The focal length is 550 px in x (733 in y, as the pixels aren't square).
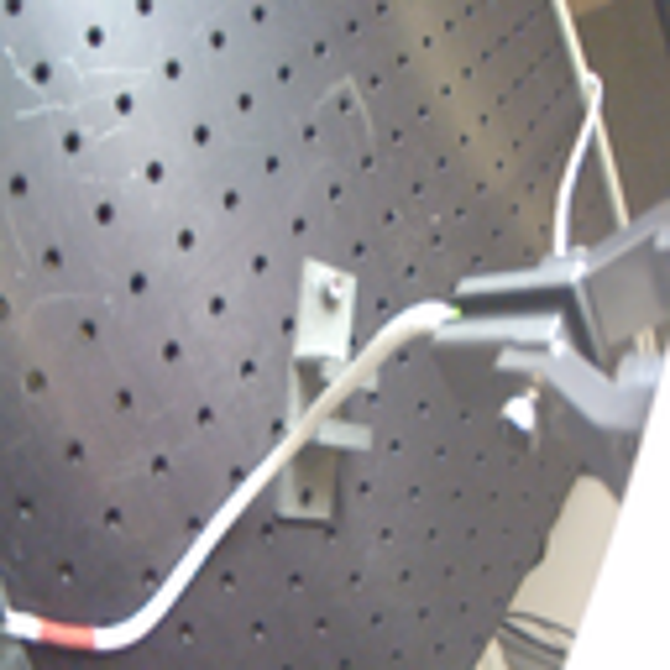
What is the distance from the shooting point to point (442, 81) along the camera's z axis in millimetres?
312

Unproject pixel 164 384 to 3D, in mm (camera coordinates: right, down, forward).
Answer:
(-70, 14, 214)

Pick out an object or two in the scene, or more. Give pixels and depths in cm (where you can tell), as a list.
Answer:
- grey metal clip [342, 437]: 23.2 cm
- long thin white cable [243, 499]

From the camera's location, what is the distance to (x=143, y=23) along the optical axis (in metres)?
0.21

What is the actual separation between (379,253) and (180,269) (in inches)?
4.19

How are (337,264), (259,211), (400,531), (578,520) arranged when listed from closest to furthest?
(259,211)
(337,264)
(400,531)
(578,520)

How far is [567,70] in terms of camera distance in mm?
405

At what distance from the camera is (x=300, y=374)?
24.9 centimetres

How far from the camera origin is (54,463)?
0.19 m

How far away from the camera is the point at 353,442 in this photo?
0.770 feet

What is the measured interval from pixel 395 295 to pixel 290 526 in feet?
0.34

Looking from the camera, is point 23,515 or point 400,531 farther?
point 400,531

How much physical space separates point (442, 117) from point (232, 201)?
13.7cm

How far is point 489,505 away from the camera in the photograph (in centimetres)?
33.4

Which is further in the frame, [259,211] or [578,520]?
[578,520]

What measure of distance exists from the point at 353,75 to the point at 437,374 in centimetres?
13.1

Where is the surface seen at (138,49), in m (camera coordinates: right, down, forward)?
(-0.083, -0.090, 0.206)

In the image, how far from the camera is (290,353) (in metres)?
0.25
